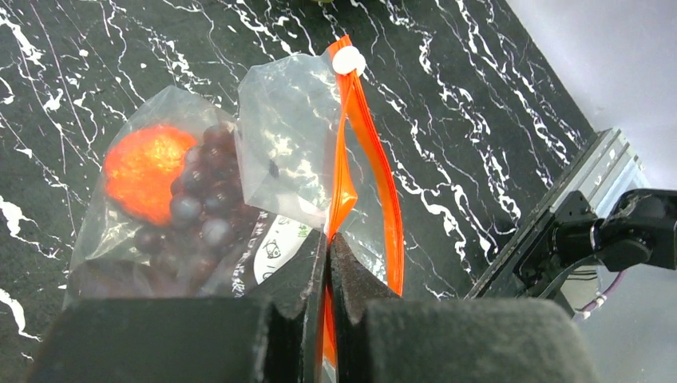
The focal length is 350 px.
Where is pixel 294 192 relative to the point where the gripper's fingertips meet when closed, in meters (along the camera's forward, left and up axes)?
(0.021, 0.016, 0.020)

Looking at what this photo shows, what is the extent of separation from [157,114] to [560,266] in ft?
1.75

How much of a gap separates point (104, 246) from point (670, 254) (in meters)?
0.56

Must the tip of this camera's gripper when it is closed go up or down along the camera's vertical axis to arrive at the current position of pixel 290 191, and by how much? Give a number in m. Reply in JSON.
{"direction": "up", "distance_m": 0.021}

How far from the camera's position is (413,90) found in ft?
1.50

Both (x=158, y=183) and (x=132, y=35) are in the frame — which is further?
(x=132, y=35)

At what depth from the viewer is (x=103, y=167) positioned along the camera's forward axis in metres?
0.29

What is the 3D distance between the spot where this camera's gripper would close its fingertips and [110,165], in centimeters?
23.0

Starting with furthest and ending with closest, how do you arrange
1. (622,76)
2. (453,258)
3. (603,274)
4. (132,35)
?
1. (622,76)
2. (603,274)
3. (453,258)
4. (132,35)

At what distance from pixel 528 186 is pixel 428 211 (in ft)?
0.62

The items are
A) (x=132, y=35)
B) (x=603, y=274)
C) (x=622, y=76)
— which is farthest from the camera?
(x=622, y=76)

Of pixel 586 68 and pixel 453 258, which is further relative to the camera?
pixel 586 68

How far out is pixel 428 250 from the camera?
1.354 feet

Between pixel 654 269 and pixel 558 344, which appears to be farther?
pixel 654 269

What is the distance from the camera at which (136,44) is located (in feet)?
1.09

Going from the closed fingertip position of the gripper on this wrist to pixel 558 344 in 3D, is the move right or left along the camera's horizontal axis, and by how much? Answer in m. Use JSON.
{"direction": "right", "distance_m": 0.022}

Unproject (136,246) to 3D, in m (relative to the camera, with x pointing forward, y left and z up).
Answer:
(0.291, 0.166, -0.044)

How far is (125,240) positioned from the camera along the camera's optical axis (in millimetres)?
290

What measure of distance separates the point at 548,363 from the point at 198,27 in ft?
1.36

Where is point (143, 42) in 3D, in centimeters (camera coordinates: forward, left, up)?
(33.5, 18.5, 14.9)

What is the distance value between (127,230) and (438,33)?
0.47 metres

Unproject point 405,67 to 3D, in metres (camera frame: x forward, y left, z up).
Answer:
(0.460, -0.097, 0.170)

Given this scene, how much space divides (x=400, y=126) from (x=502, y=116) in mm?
190

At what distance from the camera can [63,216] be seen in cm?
28.1

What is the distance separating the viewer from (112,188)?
0.28m

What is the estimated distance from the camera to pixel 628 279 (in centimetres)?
55.0

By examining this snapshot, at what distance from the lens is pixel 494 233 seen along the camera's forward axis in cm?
45.9
